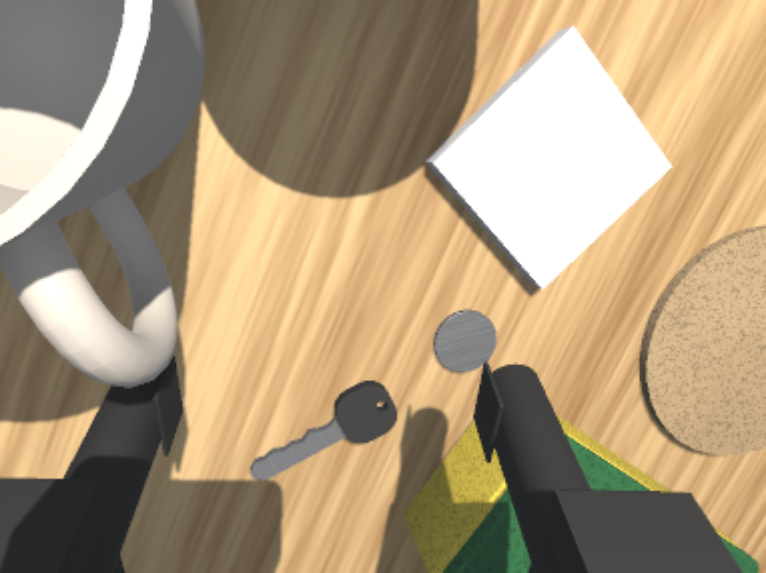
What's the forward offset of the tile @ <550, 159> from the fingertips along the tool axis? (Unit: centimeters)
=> 6.4 cm.
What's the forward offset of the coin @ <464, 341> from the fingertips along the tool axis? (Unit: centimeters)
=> 4.8 cm.
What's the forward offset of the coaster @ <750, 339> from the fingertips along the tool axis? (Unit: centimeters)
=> 6.3 cm.
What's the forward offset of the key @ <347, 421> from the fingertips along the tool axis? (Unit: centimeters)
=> 3.2 cm.
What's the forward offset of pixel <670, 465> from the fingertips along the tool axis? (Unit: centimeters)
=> 4.8 cm.
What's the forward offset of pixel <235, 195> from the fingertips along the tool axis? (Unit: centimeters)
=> 5.2 cm.
